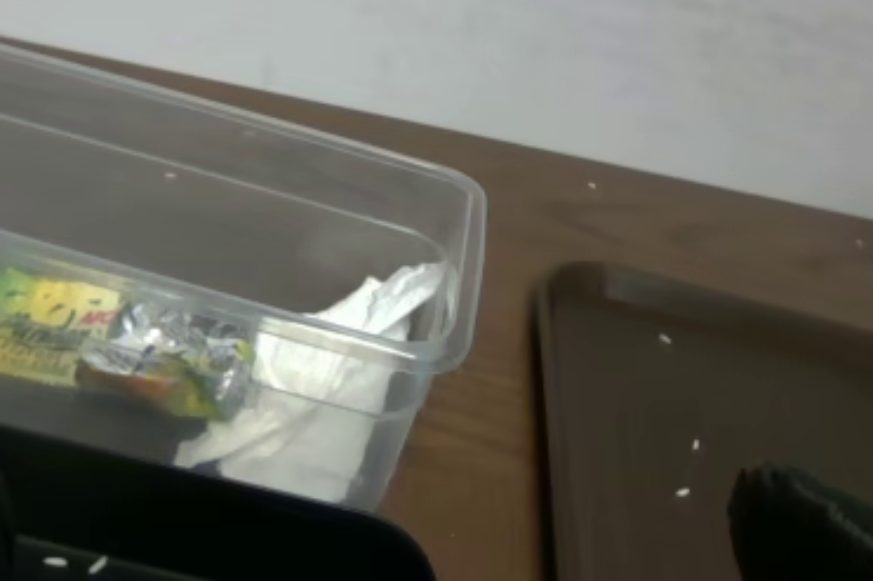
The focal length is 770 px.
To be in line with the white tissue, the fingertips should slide 3.1 centimeters to the left.
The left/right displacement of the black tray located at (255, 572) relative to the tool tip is 4.1 centimeters to the left.
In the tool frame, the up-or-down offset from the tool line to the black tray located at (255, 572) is 14.3 centimeters down.
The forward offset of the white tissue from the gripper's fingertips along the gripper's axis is 14.1 centimeters.
